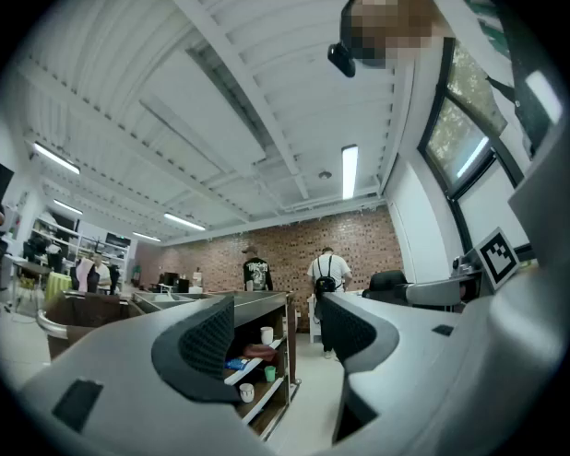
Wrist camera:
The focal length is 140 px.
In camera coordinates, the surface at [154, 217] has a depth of 347.3 cm.
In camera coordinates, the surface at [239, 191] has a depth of 286.2 cm.
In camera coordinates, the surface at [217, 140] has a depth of 133.2 cm.
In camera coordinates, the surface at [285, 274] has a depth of 309.2 cm.
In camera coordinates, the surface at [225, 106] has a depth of 99.1 cm.
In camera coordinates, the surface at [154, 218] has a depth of 352.3 cm.
